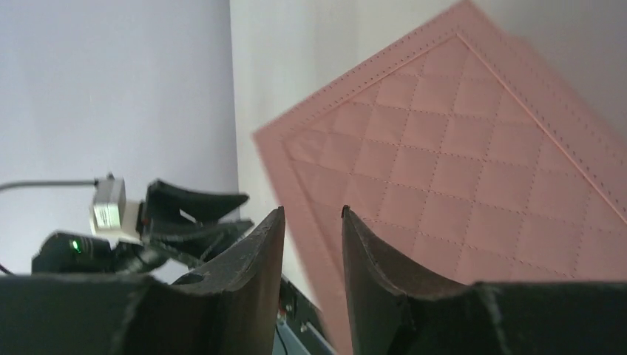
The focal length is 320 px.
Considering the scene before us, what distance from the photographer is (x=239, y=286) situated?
0.064 metres

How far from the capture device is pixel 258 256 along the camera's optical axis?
0.090 metres

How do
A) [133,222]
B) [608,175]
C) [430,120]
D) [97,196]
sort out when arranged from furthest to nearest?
[133,222], [97,196], [430,120], [608,175]

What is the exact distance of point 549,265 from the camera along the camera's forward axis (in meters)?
0.184

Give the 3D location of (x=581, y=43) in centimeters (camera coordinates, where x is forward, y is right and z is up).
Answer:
(23.1, 19.5, 9.9)

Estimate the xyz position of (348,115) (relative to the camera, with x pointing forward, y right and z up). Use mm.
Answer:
(258, 26, 50)

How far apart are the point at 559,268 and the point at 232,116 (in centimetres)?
89.5

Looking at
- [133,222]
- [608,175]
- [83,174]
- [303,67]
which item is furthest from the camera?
[83,174]

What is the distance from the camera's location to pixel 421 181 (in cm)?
22.3

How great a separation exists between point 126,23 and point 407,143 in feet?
2.679

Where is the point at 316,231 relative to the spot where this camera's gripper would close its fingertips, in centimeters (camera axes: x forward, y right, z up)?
(8.5, 0.1, -2.2)

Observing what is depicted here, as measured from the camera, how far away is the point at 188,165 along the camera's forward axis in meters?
0.913

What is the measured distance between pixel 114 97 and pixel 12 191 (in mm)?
305

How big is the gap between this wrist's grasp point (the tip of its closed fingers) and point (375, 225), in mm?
88

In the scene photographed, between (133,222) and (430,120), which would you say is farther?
(133,222)

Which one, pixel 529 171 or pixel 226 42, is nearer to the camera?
pixel 529 171

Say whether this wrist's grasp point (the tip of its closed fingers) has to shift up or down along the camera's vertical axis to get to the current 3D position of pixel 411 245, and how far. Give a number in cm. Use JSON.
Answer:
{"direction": "down", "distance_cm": 2.8}

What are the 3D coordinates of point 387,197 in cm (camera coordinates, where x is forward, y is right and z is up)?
(22.8, 5.1, -1.4)

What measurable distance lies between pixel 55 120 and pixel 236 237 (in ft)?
2.043

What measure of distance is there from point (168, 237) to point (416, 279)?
13.92 inches

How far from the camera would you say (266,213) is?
78.3 cm

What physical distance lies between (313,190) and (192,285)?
0.182 metres

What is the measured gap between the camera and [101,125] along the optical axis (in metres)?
0.775

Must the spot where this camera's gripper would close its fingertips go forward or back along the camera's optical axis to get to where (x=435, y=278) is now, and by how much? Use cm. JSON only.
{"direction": "back", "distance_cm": 7.5}

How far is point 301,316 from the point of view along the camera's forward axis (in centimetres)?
69.0

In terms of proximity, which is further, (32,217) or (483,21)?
(32,217)

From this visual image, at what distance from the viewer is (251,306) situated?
0.070m
